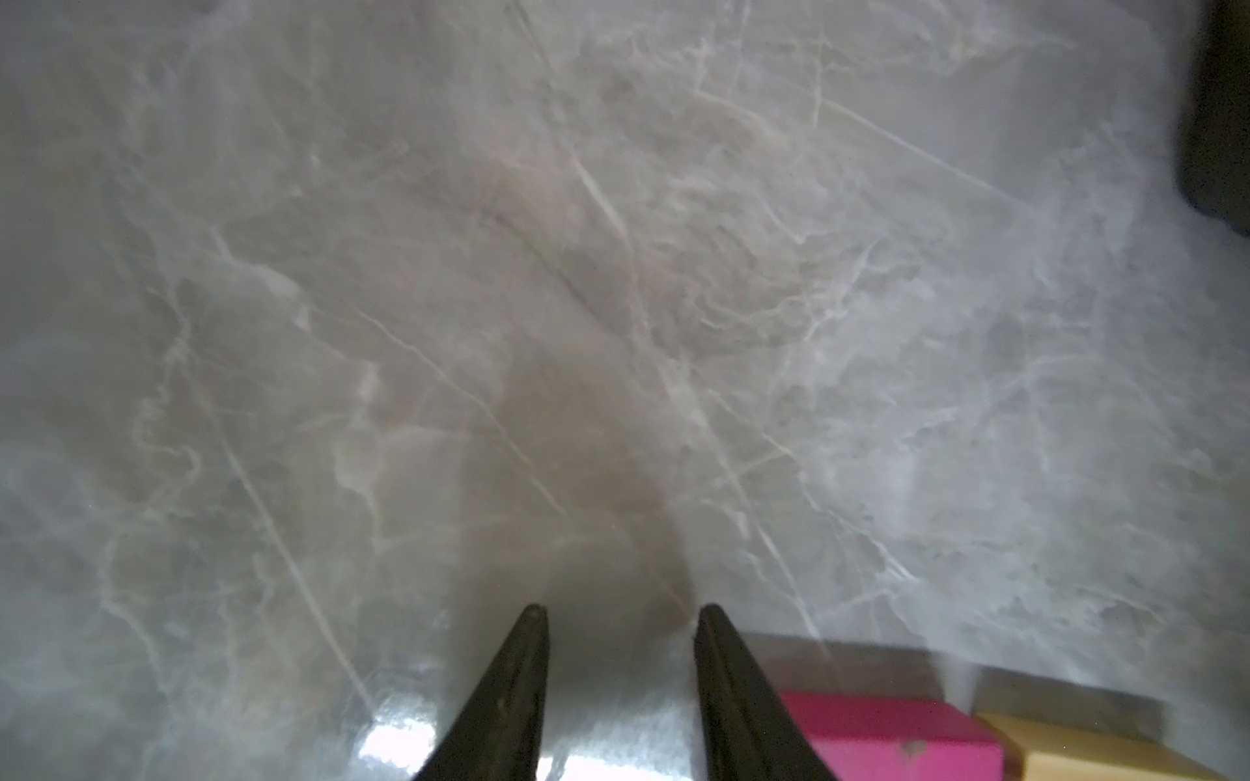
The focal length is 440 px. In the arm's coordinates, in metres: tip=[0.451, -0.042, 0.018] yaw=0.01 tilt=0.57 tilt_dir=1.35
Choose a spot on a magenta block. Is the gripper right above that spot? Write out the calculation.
Magenta block: pixel (886, 737)
Going straight down, the gripper lands at: (619, 623)
Gap right in the picture ≈ 0.056 m
Gap up in the picture ≈ -0.021 m
Picture right, in the arm's axes = (cos(yaw), sin(yaw)) = (cos(0.01), sin(0.01)) = (1.000, 0.010)
Picture up, in the arm's axes = (-sin(yaw), cos(yaw)) = (-0.010, 1.000)
Move = gap right * picture right + gap up * picture up = 0.056 * (1.000, 0.010) + (-0.021) * (-0.010, 1.000) = (0.056, -0.020) m
Target = tip + move = (0.451, -0.042) + (0.056, -0.020) = (0.507, -0.062) m
Distance to move = sqrt(0.056^2 + (-0.020)^2) = 0.059 m
Lined up (within 0.02 m)? 0.059 >= 0.02, so no
